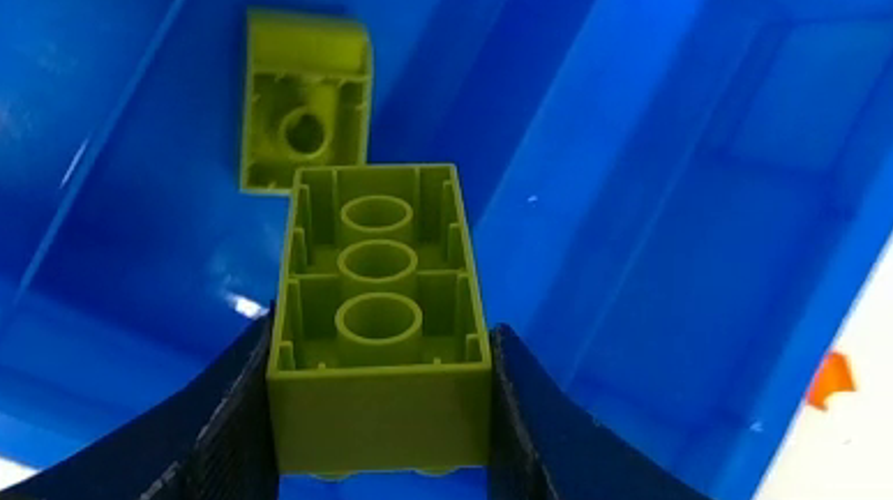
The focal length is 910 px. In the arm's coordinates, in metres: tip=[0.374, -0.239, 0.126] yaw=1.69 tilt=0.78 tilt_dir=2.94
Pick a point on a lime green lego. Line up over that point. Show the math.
Lime green lego: pixel (377, 353)
Spot straight below the gripper: (387, 338)
Gap right in the image ≈ -0.006 m
Gap up in the image ≈ 0.003 m
Image right, in the arm's axes = (cos(yaw), sin(yaw)) = (cos(1.69), sin(1.69)) = (-0.119, 0.993)
Image up, in the arm's axes = (-sin(yaw), cos(yaw)) = (-0.993, -0.119)
Move = gap right × image right + gap up × image up = -0.006 × (-0.119, 0.993) + 0.003 × (-0.993, -0.119) = (-0.002, -0.006) m
Goal = tip + move = (0.374, -0.239) + (-0.002, -0.006) = (0.372, -0.245) m
Distance to move = √((-0.002)² + (-0.006)²) = 0.006 m
Lined up before moving (within 0.02 m)? 0.006 < 0.02, so yes
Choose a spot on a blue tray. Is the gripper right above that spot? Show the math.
Blue tray: pixel (686, 40)
Spot straight below the gripper: (387, 338)
Gap right in the image ≈ 0.130 m
Gap up in the image ≈ 0.059 m
Image right, in the arm's axes = (cos(yaw), sin(yaw)) = (cos(1.69), sin(1.69)) = (-0.119, 0.993)
Image up, in the arm's axes = (-sin(yaw), cos(yaw)) = (-0.993, -0.119)
Move = gap right × image right + gap up × image up = 0.130 × (-0.119, 0.993) + 0.059 × (-0.993, -0.119) = (-0.074, 0.122) m
Goal = tip + move = (0.374, -0.239) + (-0.074, 0.122) = (0.300, -0.117) m
Distance to move = √((-0.074)² + 0.122²) = 0.143 m
Lined up (within 0.02 m)? 0.143 ≥ 0.02, so no
